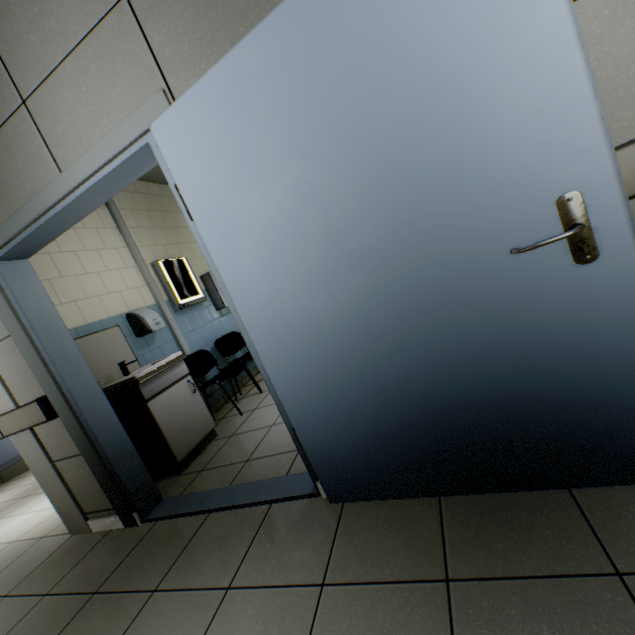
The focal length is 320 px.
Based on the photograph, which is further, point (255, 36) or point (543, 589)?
point (255, 36)

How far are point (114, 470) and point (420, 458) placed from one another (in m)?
2.16

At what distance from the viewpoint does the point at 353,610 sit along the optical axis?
1157 mm

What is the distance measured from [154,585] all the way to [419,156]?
2403 mm

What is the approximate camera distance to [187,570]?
170cm

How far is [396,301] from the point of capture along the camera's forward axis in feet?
4.07

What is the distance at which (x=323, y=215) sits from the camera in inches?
49.0

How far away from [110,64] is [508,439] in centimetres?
240

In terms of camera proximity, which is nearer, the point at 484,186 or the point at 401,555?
the point at 484,186

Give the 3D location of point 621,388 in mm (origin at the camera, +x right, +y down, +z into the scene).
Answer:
(1014, 237, 1059)

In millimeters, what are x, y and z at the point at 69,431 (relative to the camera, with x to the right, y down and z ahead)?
(-1768, 811, 2268)

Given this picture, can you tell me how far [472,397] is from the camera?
4.09ft

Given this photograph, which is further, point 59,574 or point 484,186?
point 59,574

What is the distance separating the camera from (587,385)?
109 centimetres

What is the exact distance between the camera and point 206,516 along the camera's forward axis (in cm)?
209

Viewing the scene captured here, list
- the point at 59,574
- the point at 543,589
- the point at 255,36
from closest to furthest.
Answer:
the point at 543,589, the point at 255,36, the point at 59,574

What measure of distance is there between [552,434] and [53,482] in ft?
11.0

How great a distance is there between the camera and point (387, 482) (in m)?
1.51

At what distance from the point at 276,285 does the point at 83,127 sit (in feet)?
4.31

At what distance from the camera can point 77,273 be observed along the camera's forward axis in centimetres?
321

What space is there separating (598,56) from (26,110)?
8.36 feet

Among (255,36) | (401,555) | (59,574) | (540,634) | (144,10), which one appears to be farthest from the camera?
(59,574)

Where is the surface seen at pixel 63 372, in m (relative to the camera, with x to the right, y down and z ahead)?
(-1.75, 0.38, 2.20)
